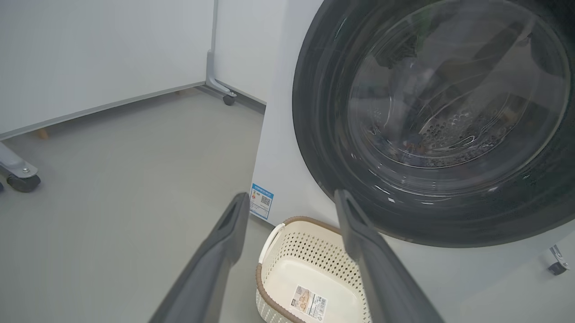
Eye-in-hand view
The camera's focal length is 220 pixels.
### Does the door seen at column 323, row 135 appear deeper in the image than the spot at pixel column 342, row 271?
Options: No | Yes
No

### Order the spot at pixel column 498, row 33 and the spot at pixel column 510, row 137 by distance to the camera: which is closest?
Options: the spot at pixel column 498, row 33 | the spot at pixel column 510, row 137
the spot at pixel column 498, row 33

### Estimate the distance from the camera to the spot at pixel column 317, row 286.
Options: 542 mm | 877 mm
542 mm

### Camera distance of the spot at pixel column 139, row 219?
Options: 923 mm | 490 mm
490 mm

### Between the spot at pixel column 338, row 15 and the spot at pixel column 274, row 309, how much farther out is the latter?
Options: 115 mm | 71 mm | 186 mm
71 mm

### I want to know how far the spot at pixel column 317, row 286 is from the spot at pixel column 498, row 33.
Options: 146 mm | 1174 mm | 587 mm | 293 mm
587 mm

